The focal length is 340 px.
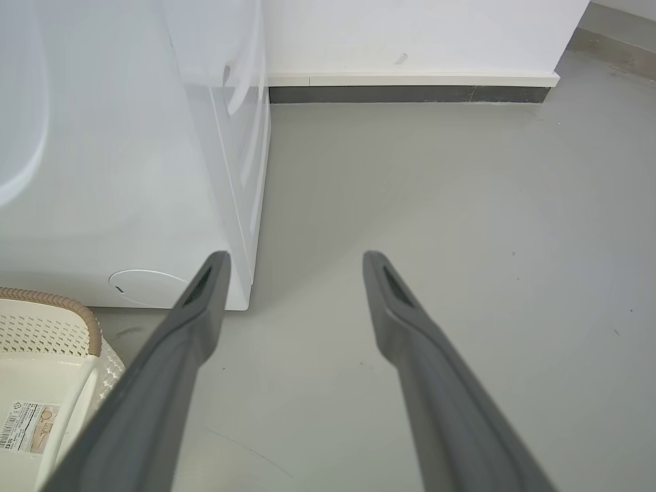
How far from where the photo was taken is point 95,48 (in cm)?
18.0

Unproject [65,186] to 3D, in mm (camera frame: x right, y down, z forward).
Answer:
(-226, -51, 266)

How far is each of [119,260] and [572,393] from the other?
0.600m

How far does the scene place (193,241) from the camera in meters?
0.337

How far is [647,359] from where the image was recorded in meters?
0.510

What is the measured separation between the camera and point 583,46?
105.0cm

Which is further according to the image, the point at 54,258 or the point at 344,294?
the point at 344,294

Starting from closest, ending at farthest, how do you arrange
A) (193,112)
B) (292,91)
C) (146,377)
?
(146,377) → (193,112) → (292,91)

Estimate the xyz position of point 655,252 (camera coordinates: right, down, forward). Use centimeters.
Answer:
(57.0, 1.1, 62.6)

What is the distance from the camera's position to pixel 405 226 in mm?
628

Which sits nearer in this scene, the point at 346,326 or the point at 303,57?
the point at 346,326

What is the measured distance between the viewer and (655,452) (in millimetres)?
439

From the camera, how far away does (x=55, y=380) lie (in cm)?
42.3

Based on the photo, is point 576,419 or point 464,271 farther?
point 464,271

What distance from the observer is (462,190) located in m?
0.688

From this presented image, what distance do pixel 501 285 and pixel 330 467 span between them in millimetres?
375

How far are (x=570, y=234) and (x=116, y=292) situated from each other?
74.5cm

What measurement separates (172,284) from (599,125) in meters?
0.996

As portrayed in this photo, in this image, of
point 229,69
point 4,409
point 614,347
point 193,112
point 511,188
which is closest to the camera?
point 193,112

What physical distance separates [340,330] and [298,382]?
0.316ft

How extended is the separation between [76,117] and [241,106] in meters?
0.219

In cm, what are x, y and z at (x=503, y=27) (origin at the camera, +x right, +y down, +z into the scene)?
(36.8, -46.1, 73.2)

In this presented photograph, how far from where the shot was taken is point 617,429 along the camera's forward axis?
1.485ft
